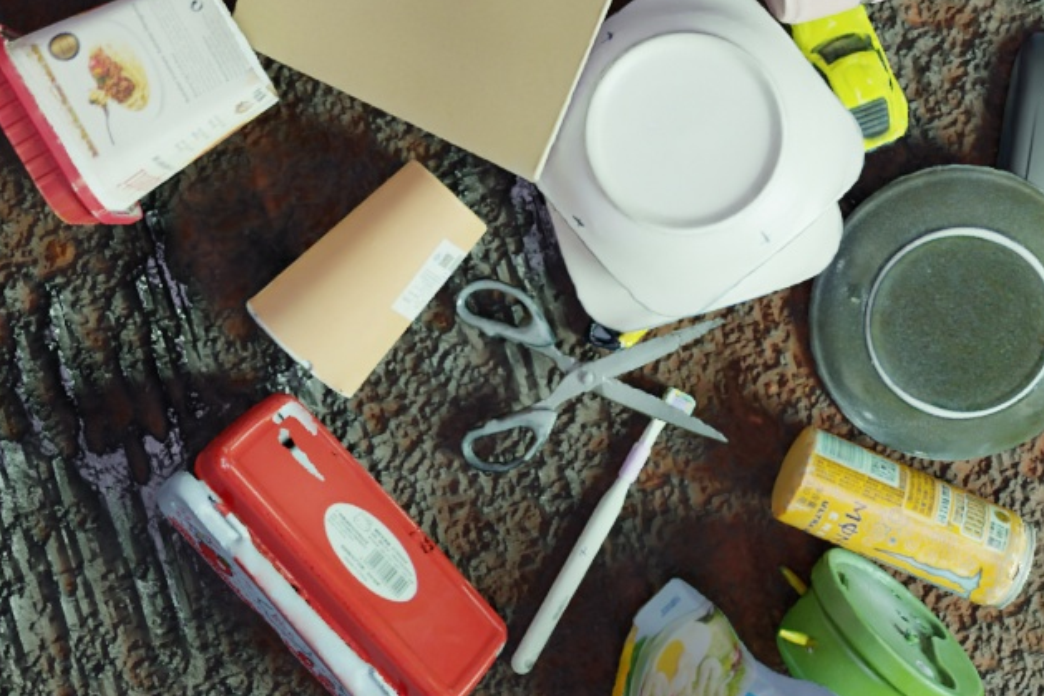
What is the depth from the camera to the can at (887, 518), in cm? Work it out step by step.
Edges: (781, 466), (1030, 571)
Physical size across the view ≈ 15.7 cm
Apparent size = √((1030 - 781)² + (571 - 466)²) = 270 px
Focal length ≈ 1520 px
Distance = focal length × physical size / apparent size = 1520 × 15.7 / 270 = 88.4 cm
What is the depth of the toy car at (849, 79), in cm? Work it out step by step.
Edges: (826, 16), (883, 145)
Physical size across the view ≈ 8.2 cm
Apparent size = √((883 - 826)² + (145 - 16)²) = 141 px
Distance = focal length × physical size / apparent size = 1520 × 8.2 / 141 = 88.4 cm
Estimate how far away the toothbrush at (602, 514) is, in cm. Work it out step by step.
Edges: (683, 392), (513, 670)
Physical size across the view ≈ 19.1 cm
Apparent size = √((683 - 513)² + (670 - 392)²) = 326 px
Distance = focal length × physical size / apparent size = 1520 × 19.1 / 326 = 89.1 cm
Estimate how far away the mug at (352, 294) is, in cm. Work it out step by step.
Edges: (451, 190), (291, 359)
Physical size across the view ≈ 13.0 cm
Apparent size = √((451 - 291)² + (359 - 190)²) = 233 px
Distance = focal length × physical size / apparent size = 1520 × 13.0 / 233 = 84.8 cm
